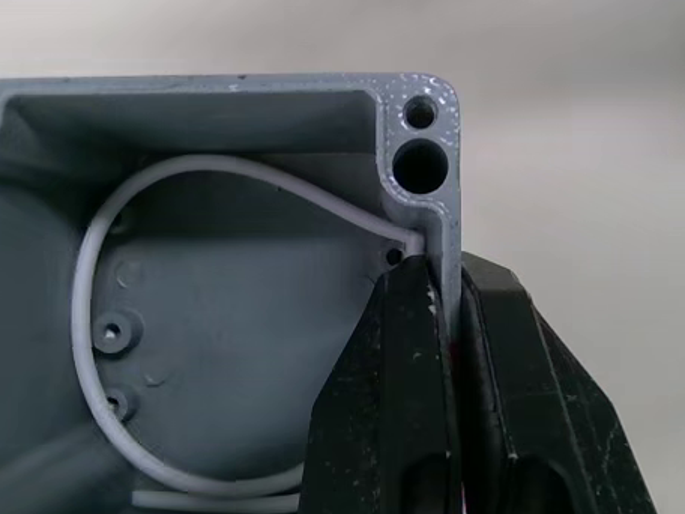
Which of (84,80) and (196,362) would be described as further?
(196,362)

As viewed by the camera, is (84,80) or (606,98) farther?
(606,98)

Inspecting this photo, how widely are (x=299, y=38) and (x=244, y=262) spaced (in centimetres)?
4.9

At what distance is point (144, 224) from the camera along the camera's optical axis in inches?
4.58

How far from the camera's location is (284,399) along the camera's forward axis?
0.12 metres

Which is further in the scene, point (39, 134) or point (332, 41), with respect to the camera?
point (332, 41)

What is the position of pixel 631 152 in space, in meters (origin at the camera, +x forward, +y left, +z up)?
(0.112, -0.057, 0.021)

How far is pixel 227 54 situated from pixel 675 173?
0.312 ft

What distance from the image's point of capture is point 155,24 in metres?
0.13

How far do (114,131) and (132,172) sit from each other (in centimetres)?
1.9

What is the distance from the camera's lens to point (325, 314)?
11.3cm

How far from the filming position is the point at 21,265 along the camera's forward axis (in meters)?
0.10

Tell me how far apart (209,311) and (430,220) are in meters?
0.05

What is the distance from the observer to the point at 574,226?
0.370ft

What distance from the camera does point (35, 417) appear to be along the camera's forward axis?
105mm

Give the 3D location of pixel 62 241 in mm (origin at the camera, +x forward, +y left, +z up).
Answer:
(111, 51, 3)

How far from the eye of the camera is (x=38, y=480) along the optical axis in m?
0.10

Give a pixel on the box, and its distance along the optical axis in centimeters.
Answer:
(200,316), 11.6 centimeters
